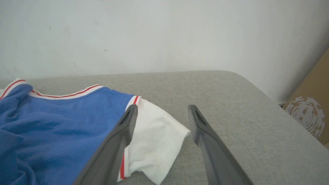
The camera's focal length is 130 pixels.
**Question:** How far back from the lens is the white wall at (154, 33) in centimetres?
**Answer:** 43.1 centimetres

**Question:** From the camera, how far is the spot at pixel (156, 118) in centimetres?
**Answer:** 20.1 centimetres

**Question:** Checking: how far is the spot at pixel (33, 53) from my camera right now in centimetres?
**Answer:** 42.2 centimetres

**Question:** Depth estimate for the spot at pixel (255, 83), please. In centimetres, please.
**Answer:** 62.2 centimetres

